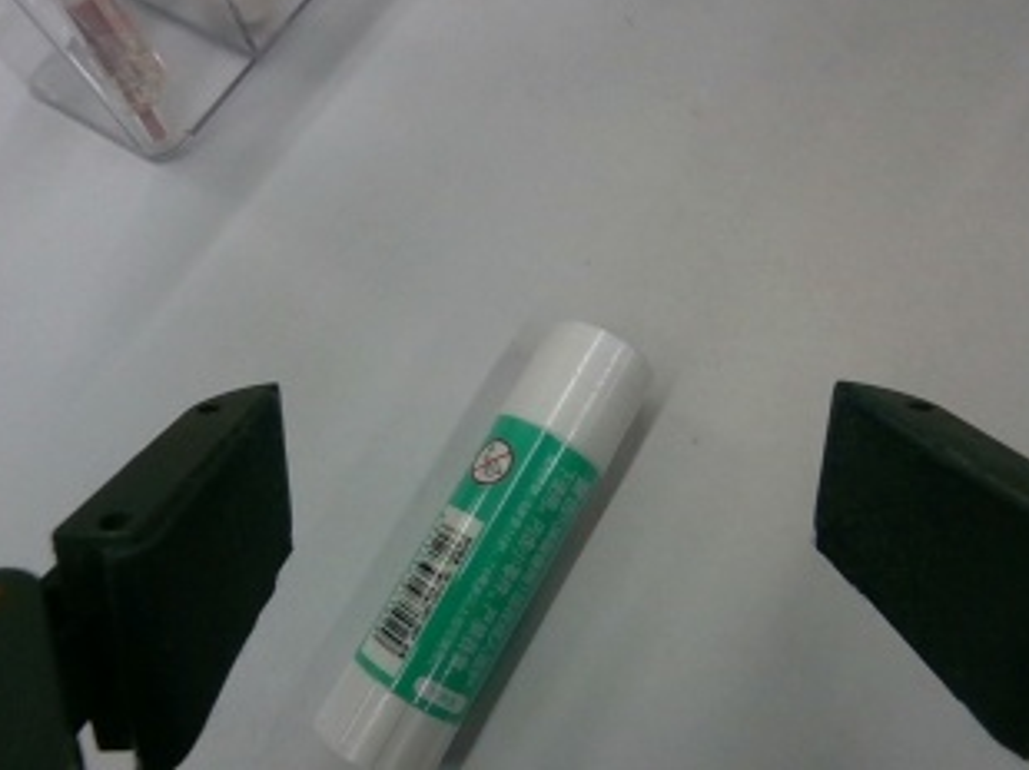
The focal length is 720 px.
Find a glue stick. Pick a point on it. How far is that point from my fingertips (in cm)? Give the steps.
Where the fingertips would meet: at (559, 420), depth ≈ 11.4 cm
Glue stick: at (403, 695), depth ≈ 13.1 cm
Forward = object depth - fingertip depth = 13.1 - 11.4 = 1.7 cm
Right of the fingertips ≈ -2.7 cm
Down from the fingertips ≈ 5.1 cm
Distance = √(forward² + right² + down²) = √(1.7² + (-2.7)² + 5.1²) = 6.0 cm
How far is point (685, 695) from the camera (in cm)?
14.9
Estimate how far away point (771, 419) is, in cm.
16.8
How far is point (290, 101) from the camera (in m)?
0.21
